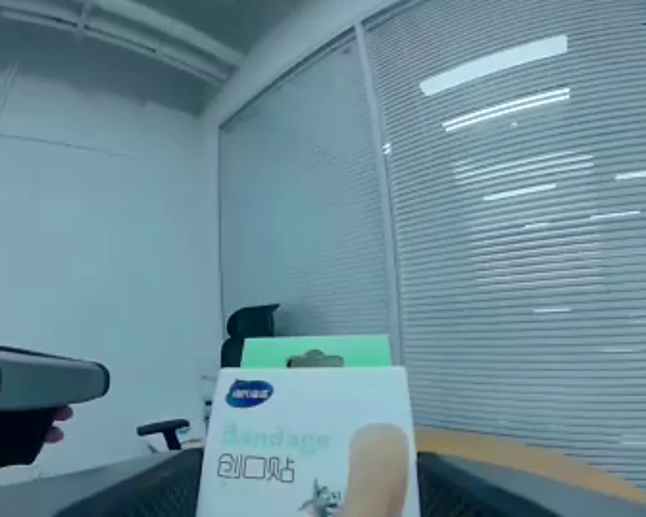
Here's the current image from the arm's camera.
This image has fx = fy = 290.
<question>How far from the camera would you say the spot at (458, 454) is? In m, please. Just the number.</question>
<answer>0.556</answer>
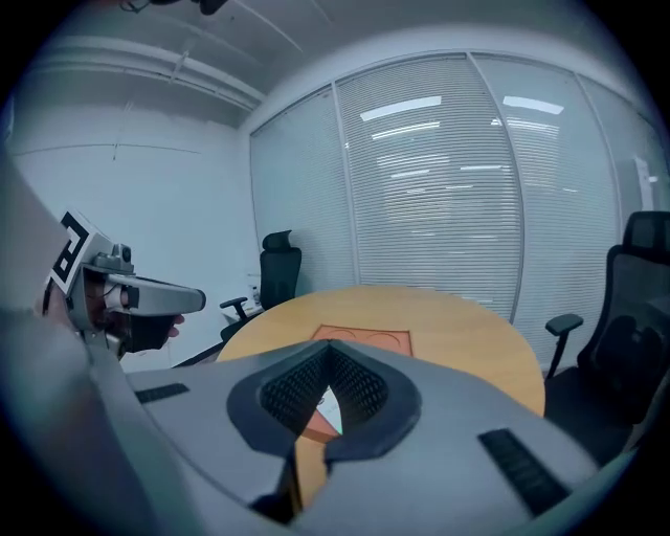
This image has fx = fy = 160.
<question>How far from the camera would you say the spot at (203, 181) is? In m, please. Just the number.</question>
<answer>1.274</answer>
